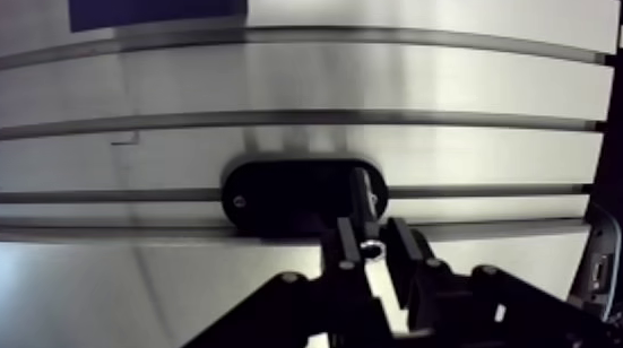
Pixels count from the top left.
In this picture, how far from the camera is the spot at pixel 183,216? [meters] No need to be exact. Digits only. 0.28
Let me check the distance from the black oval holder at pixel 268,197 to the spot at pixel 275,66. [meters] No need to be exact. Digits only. 0.08
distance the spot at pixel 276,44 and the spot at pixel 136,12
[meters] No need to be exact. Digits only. 0.09
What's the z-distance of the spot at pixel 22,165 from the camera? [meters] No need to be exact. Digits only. 0.26
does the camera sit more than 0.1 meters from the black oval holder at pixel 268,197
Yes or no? yes
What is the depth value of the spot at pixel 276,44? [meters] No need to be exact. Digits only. 0.24
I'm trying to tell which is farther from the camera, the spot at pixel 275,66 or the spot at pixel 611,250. spot at pixel 611,250
